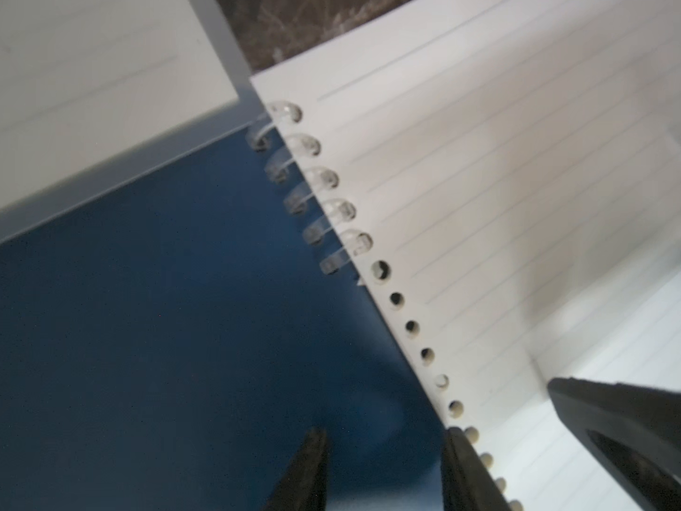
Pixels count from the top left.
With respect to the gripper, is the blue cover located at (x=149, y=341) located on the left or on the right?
Left, as far as I can tell.
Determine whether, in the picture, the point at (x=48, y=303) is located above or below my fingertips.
The point at (x=48, y=303) appears above the fingertips in the picture.
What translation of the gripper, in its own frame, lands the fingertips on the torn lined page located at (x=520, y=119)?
The gripper should go 0.046 m to the right, 0.081 m up and 0.055 m forward.
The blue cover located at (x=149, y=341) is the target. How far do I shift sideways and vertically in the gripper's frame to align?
The alignment correction needed for the blue cover located at (x=149, y=341) in the tool frame is 0.063 m to the left and 0.033 m up.
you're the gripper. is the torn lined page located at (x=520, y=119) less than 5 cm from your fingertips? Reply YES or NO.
NO.
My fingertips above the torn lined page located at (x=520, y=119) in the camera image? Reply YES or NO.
NO.
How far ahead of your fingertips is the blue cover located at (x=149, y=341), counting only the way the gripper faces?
The blue cover located at (x=149, y=341): 0.005 m.
